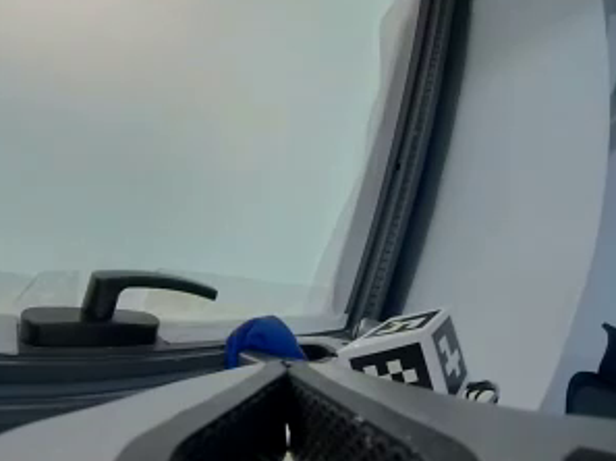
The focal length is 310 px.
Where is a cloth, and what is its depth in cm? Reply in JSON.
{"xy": [258, 341], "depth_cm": 28.5}
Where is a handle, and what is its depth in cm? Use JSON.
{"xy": [106, 304], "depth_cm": 23.1}
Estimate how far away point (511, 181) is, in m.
0.42
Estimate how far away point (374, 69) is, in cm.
47.4
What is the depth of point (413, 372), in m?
0.19
